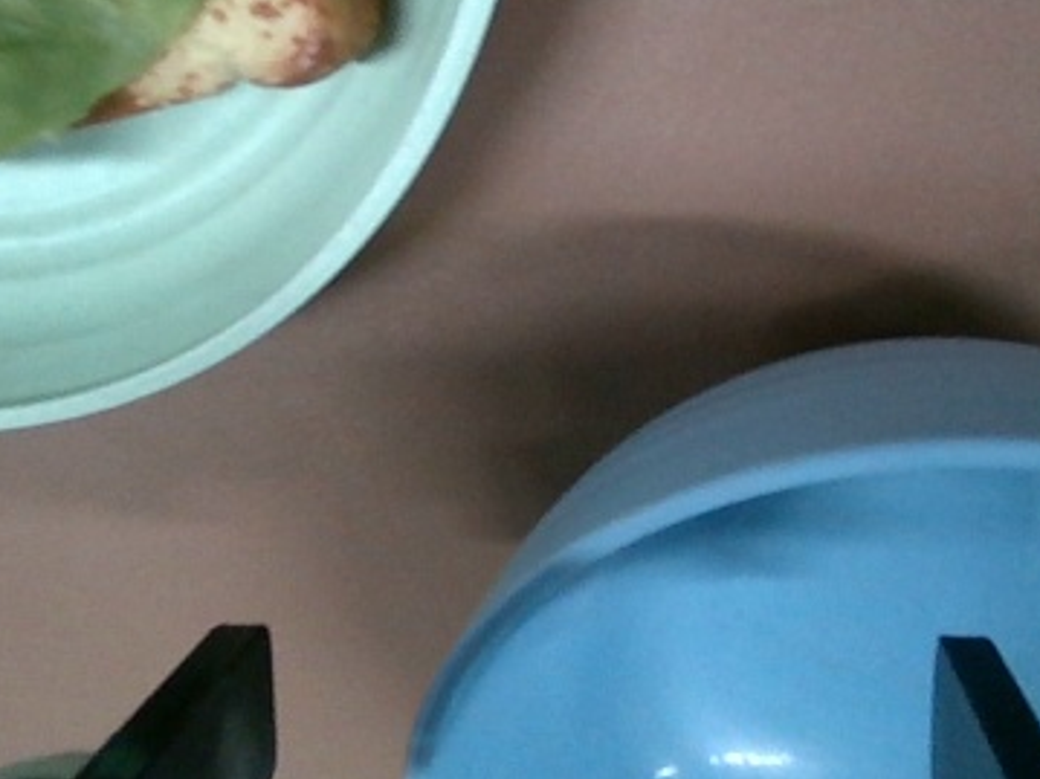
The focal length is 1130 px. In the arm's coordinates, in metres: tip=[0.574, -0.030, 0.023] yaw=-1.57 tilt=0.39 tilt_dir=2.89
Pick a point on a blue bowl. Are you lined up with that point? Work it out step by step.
Blue bowl: at (670, 757)
Going straight down, the gripper lands at: (611, 663)
Error right in the image ~ 0.009 m
Error up in the image ~ -0.022 m
Image right, in the arm's axes = (cos(yaw), sin(yaw)) = (cos(-1.57), sin(-1.57)) = (0.001, -1.000)
Image up, in the arm's axes = (-sin(yaw), cos(yaw)) = (1.000, 0.001)
Move = error right * image right + error up * image up = 0.009 * (0.001, -1.000) + (-0.022) * (1.000, 0.001) = (-0.022, -0.009) m
Target = tip + move = (0.574, -0.030) + (-0.022, -0.009) = (0.552, -0.039) m
Length of the move = sqrt((-0.022)**2 + (-0.009)**2) = 0.024 m
Lined up (within 0.02 m)? 0.024 >= 0.02, so no
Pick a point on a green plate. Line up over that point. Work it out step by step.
Green plate: at (59, 285)
Going straight down, the gripper lands at: (611, 663)
Error right in the image ~ -0.079 m
Error up in the image ~ 0.057 m
Image right, in the arm's axes = (cos(yaw), sin(yaw)) = (cos(-1.57), sin(-1.57)) = (0.001, -1.000)
Image up, in the arm's axes = (-sin(yaw), cos(yaw)) = (1.000, 0.001)
Move = error right * image right + error up * image up = -0.079 * (0.001, -1.000) + 0.057 * (1.000, 0.001) = (0.057, 0.079) m
Target = tip + move = (0.574, -0.030) + (0.057, 0.079) = (0.631, 0.049) m
Length of the move = sqrt(0.057**2 + 0.079**2) = 0.097 m
Lined up before the move (within 0.02 m)? 0.097 >= 0.02, so no
